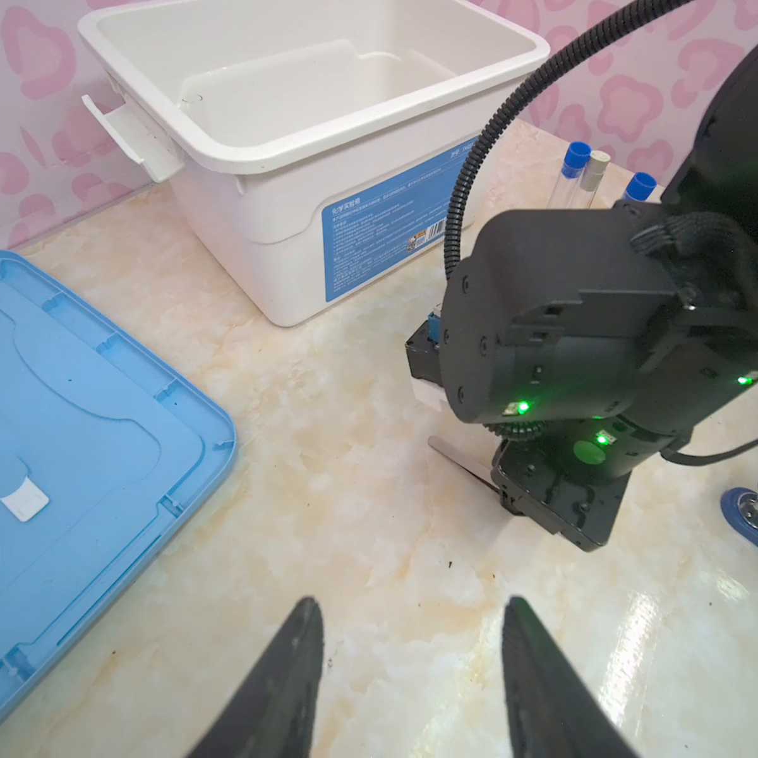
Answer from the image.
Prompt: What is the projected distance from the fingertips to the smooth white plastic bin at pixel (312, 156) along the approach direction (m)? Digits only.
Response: 0.246

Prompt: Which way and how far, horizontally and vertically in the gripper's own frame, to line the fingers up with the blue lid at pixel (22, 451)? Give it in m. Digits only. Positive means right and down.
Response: [-0.277, 0.095]

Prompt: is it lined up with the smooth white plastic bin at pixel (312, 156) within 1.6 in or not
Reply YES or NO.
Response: NO

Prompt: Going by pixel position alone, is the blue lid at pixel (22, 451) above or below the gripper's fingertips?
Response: above

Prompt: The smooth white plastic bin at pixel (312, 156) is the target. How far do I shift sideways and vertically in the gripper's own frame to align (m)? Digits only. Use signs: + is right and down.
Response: [-0.058, -0.084]

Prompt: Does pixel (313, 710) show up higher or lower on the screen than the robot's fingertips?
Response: lower

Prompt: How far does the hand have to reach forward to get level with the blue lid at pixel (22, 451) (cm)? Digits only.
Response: 19.5

